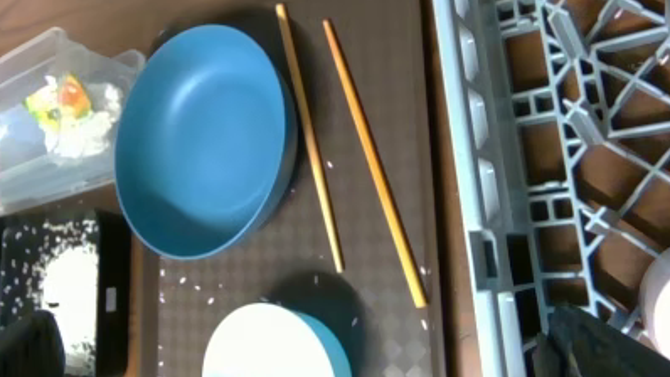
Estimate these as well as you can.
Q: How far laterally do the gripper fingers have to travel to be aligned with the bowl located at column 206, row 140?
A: left 8.4 centimetres
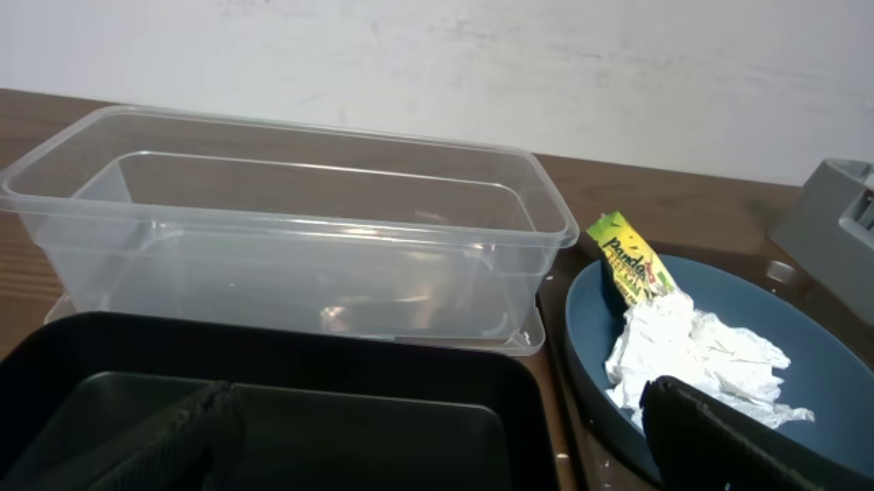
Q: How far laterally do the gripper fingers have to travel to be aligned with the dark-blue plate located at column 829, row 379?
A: right 26.2 centimetres
